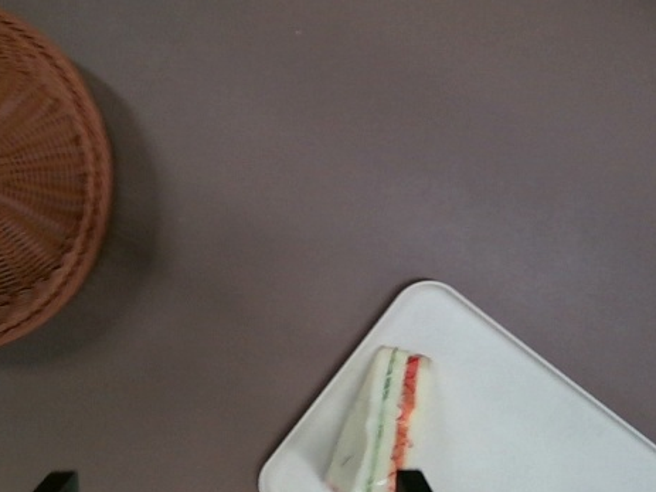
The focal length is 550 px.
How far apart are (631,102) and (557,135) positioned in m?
0.068

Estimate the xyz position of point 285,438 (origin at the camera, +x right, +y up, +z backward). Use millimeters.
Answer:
(-40, -179, -504)

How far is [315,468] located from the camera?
505 mm

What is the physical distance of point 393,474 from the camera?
434 millimetres

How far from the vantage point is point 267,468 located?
50.4 centimetres

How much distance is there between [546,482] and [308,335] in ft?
0.842

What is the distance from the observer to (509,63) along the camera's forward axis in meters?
0.482

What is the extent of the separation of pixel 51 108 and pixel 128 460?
32.8 cm

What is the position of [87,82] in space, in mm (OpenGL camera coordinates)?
(-215, 145, -485)

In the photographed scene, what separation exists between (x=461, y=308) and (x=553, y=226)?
0.356 ft

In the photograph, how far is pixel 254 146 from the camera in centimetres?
48.9

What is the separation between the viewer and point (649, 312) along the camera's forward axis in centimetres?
49.3

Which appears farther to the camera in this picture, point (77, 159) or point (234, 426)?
point (234, 426)

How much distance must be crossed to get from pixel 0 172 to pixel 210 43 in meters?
0.215

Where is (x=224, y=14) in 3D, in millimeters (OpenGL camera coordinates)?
(-91, 202, -482)

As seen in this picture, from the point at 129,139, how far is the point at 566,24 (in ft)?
1.294

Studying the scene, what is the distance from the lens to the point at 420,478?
0.436 ft

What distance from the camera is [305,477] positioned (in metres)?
0.505

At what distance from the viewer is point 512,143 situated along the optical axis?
1.596ft
